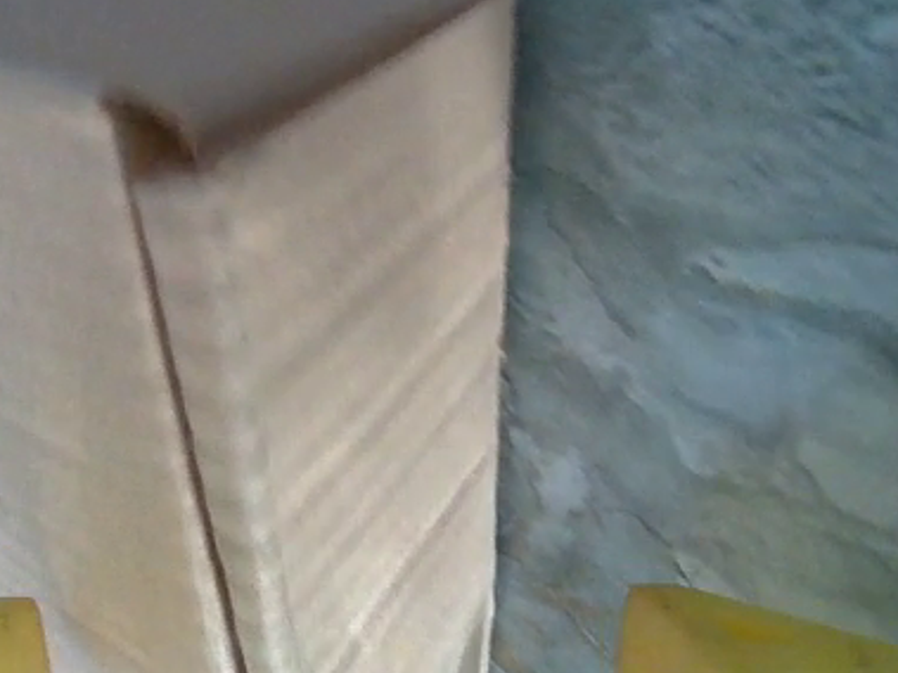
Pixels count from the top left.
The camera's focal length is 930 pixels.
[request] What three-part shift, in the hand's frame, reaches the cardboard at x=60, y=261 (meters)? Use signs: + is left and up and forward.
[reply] [0.019, 0.046, -0.010]
